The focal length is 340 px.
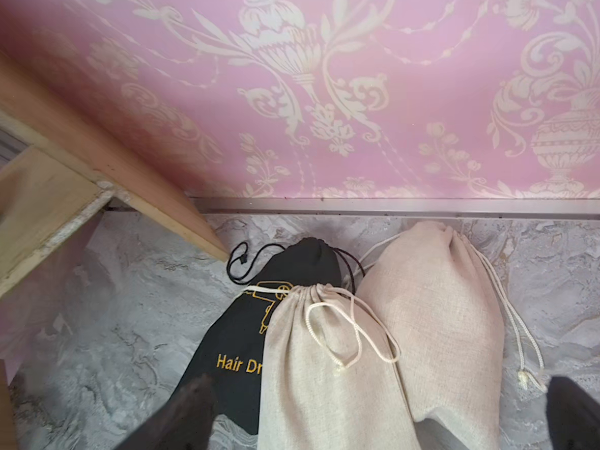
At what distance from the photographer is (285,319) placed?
40.1 cm

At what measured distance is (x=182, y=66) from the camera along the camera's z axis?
0.412 meters

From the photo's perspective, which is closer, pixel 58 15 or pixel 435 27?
pixel 435 27

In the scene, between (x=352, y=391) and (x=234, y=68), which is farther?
(x=234, y=68)

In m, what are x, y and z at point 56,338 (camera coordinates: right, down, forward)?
(-0.395, 0.175, 0.696)

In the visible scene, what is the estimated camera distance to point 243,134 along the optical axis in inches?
19.43

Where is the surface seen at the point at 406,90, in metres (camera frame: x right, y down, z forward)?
(0.112, -0.131, 0.335)

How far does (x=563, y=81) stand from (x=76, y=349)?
0.776 m

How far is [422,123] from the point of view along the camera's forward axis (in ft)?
1.212

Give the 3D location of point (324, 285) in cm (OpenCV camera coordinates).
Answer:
(3.4, 6.6, 41.2)

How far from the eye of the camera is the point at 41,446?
23.88 inches

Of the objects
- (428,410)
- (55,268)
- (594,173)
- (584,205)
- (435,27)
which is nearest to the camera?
(435,27)

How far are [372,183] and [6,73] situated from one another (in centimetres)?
43.2

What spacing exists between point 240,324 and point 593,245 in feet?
1.465

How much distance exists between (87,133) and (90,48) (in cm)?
10.6

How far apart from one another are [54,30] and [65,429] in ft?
1.667

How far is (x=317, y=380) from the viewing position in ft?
1.203

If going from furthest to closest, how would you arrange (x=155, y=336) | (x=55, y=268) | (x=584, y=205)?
(x=55, y=268)
(x=155, y=336)
(x=584, y=205)

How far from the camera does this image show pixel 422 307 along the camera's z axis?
36.4 cm

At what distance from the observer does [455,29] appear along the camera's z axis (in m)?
0.262

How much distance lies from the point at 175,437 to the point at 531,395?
39.0 centimetres

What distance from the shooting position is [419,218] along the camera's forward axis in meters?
0.481

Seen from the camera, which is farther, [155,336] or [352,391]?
[155,336]
